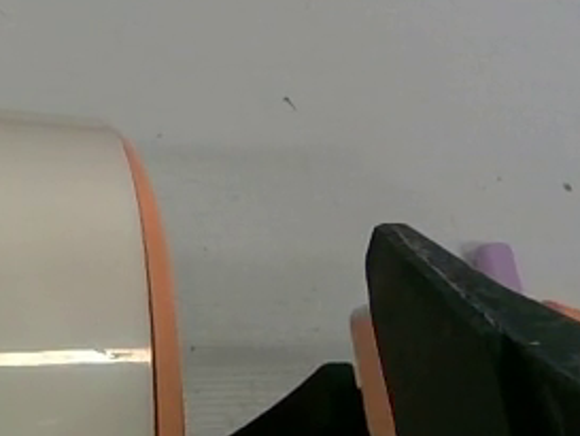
What's the range from the camera to the spot at pixel (45, 139)? (Unit: centimeters)

Around 18.2 cm.

Depth to the spot at pixel (79, 26), please. (Unit: centimeters)

Around 45.8 cm.

Tell me if the spot at pixel (368, 124) is nearer to the camera than 30 cm.

Nope.

Taking depth into account, what's the distance between the spot at pixel (468, 237) and the spot at pixel (453, 145)? (Unit: centimeters)

Around 6.1 cm.

For the spot at pixel (468, 237) and the spot at pixel (194, 328), how much farther from the camera is the first? (Unit: centimeters)

Around 10.1 cm.

what depth is the spot at pixel (453, 145) at
(Unit: centimeters)

Around 55.1 cm.

How far does the camera sit from the spot at pixel (168, 111)? (Unit: centimeters)

Around 46.5 cm.

How distant is the spot at pixel (368, 124) from the spot at pixel (168, 111)? (Unit: centimeters)

Around 13.1 cm.

